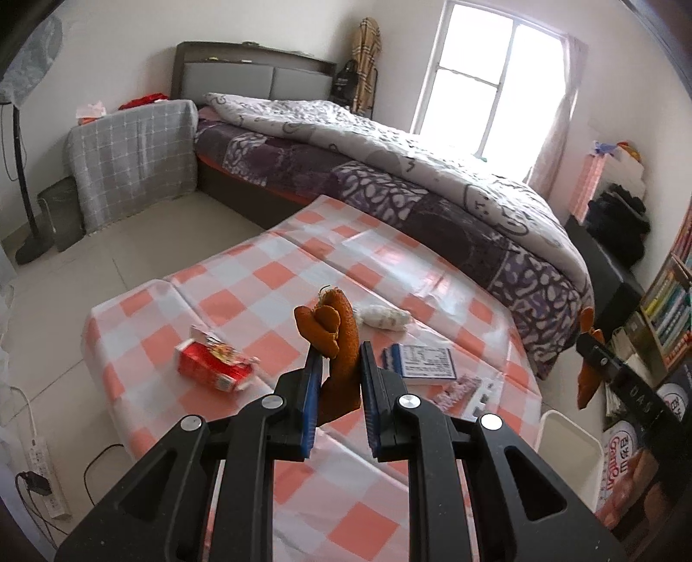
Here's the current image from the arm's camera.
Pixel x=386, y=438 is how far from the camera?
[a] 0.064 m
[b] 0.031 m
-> a
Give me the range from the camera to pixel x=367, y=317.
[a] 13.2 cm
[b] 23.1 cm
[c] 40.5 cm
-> c
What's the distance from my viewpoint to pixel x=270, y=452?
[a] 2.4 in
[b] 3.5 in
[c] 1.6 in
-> a
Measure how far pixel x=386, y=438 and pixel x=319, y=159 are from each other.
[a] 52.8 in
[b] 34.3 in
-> b
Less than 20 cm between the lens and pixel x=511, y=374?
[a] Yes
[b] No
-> b
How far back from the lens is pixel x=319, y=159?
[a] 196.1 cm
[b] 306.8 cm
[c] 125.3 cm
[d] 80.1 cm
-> d
